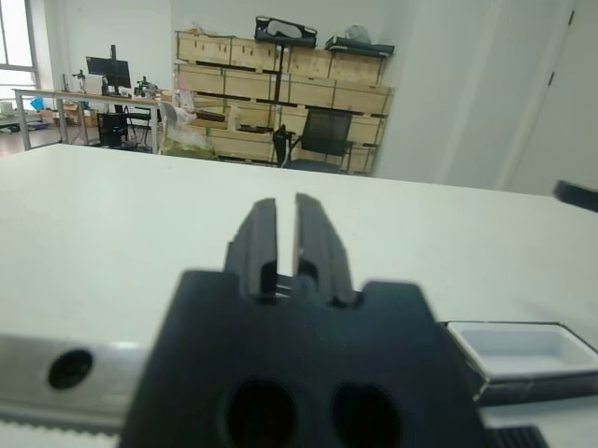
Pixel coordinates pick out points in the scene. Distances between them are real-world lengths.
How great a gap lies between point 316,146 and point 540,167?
172.2 centimetres

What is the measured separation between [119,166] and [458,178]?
2751 mm

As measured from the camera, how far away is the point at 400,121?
243.7 cm

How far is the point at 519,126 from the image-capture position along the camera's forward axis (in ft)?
7.369

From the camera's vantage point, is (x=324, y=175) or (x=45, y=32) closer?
(x=324, y=175)

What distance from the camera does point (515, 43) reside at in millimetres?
2071

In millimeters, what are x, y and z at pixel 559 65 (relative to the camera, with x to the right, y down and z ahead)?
(2105, -1214, 1998)

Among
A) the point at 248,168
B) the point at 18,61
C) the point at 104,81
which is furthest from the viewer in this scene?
the point at 18,61

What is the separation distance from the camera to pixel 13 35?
304.5 cm

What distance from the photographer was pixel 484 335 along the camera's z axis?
18.3cm

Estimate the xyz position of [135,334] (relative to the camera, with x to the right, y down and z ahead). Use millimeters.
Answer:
(-96, 71, 179)

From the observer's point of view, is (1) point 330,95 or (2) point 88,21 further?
(2) point 88,21

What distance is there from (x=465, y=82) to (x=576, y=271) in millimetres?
2521

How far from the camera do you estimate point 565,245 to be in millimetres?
422

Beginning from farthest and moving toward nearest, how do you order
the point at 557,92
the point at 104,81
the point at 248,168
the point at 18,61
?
1. the point at 18,61
2. the point at 104,81
3. the point at 557,92
4. the point at 248,168

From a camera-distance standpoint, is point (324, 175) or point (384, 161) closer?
point (324, 175)

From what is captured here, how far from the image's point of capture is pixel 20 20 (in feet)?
9.977

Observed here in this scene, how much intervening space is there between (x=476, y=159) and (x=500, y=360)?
2786mm

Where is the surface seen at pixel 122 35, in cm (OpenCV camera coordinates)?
(-164.6, -196.6, 281.1)

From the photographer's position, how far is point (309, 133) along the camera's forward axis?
7.809 ft

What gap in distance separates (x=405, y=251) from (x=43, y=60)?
177.87 inches

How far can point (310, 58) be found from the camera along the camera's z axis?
2400mm

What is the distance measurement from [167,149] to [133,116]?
3.982 ft
